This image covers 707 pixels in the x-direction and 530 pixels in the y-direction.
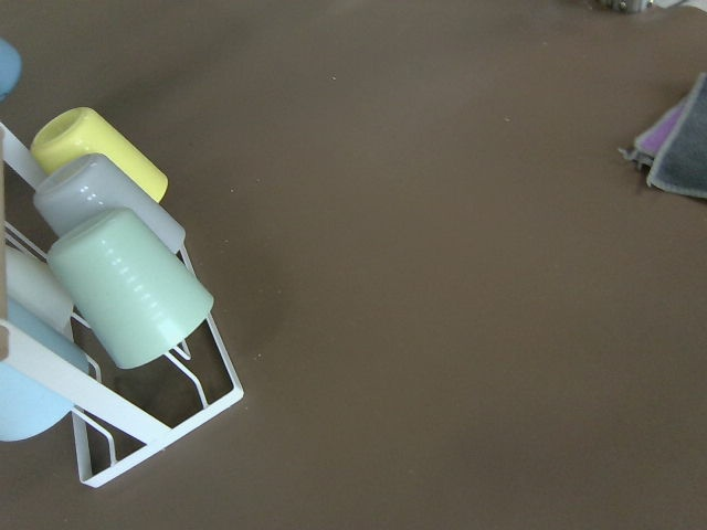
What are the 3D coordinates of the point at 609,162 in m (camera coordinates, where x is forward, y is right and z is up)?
(0.433, 0.216, 0.085)

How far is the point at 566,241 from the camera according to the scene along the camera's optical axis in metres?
0.40

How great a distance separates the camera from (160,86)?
72.9cm

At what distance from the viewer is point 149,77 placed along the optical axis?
0.76 metres

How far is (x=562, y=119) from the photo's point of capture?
47.7 centimetres

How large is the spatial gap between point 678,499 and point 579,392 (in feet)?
0.25

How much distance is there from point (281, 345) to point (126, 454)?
0.473ft

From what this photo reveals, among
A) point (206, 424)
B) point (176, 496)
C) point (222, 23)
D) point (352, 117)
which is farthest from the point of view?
point (222, 23)

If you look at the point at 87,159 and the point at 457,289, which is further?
the point at 457,289

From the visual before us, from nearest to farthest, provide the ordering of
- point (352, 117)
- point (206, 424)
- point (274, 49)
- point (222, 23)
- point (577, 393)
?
point (577, 393) → point (206, 424) → point (352, 117) → point (274, 49) → point (222, 23)

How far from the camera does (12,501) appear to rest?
0.40 metres

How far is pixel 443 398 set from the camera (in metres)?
0.35

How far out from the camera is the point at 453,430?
337mm

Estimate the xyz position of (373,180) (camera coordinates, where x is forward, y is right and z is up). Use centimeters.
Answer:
(49.8, 1.9, 8.1)

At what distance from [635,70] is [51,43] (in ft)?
3.21

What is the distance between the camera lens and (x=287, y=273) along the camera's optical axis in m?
0.46

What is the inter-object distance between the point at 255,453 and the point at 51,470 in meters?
0.17

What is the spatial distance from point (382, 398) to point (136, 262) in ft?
0.62

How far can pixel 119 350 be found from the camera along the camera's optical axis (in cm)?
31.0

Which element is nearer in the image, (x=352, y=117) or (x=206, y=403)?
(x=206, y=403)

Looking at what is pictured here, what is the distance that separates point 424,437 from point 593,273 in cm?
17.3

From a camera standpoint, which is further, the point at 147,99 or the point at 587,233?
the point at 147,99

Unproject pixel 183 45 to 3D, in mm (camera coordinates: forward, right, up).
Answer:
(787, -264, 336)
